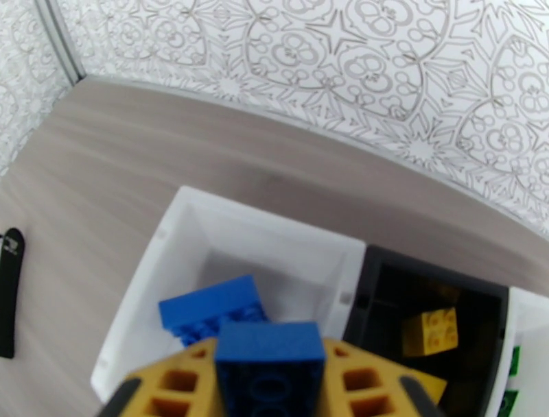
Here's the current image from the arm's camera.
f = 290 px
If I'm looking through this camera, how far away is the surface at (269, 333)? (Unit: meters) 0.075 meters
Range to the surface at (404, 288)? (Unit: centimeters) 17.3 centimeters
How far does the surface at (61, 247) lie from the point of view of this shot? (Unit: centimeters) 24.0 centimeters
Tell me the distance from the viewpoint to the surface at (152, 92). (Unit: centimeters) 34.6 centimeters
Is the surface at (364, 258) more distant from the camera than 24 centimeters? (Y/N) N
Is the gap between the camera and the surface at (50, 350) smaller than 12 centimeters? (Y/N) N
